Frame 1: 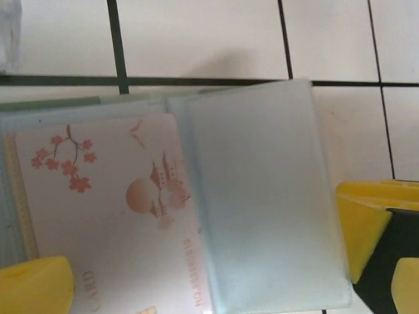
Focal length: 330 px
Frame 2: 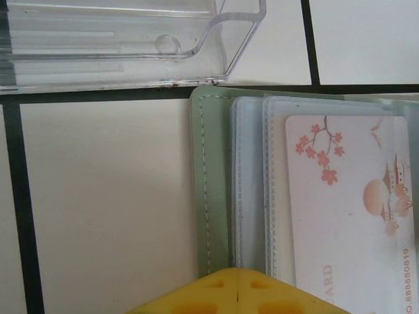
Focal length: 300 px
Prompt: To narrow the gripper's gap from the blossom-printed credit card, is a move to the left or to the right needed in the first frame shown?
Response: left

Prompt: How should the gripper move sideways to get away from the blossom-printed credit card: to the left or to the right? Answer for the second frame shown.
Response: left

